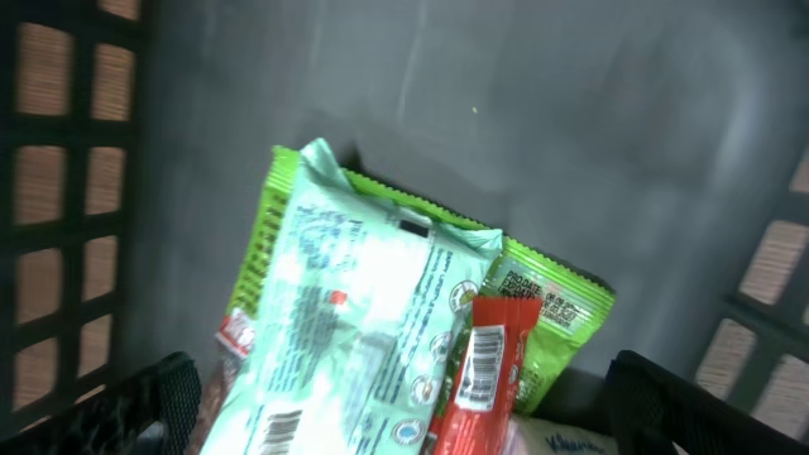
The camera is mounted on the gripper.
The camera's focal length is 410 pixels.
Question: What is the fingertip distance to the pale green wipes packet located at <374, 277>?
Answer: About 2.0 inches straight-line.

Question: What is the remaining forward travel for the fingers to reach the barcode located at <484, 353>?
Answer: The barcode located at <484, 353> is 1.8 inches ahead.

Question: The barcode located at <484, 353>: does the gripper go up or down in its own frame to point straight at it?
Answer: Go down.

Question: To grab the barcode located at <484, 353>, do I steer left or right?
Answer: Right for the barcode located at <484, 353>.

